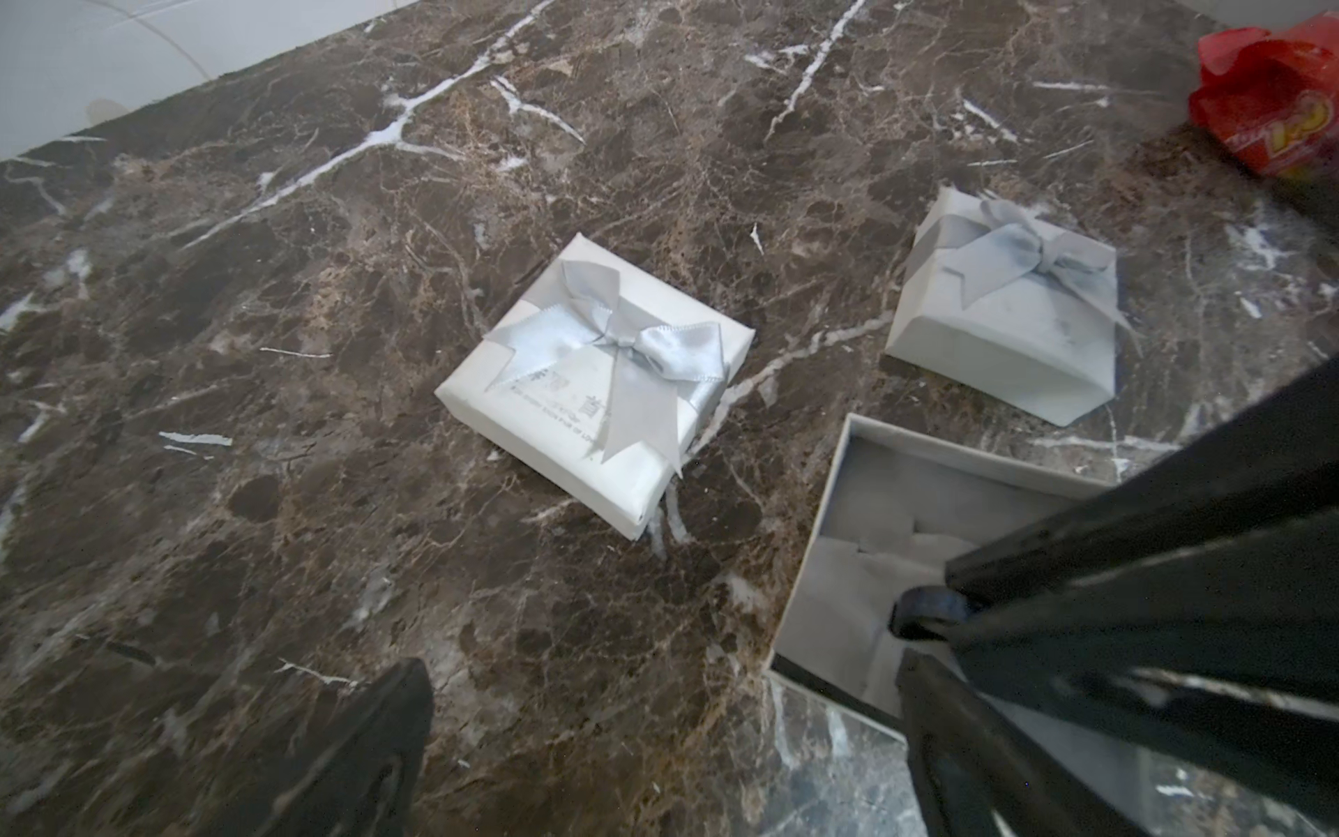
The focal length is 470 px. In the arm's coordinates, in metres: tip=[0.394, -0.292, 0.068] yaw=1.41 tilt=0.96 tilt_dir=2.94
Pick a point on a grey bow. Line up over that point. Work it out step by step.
Grey bow: pixel (662, 356)
Spot straight below the gripper: (654, 681)
Error right in the picture ≈ 0.001 m
Error up in the picture ≈ 0.083 m
Picture right, in the arm's axes = (cos(yaw), sin(yaw)) = (cos(1.41), sin(1.41)) = (0.160, 0.987)
Picture up, in the arm's axes = (-sin(yaw), cos(yaw)) = (-0.987, 0.160)
Move = error right × picture right + error up × picture up = 0.001 × (0.160, 0.987) + 0.083 × (-0.987, 0.160) = (-0.082, 0.014) m
New position = tip + move = (0.394, -0.292) + (-0.082, 0.014) = (0.312, -0.278) m
Length of the move = √((-0.082)² + 0.014²) = 0.083 m
Lined up already (within 0.02 m)? 0.083 ≥ 0.02, so no
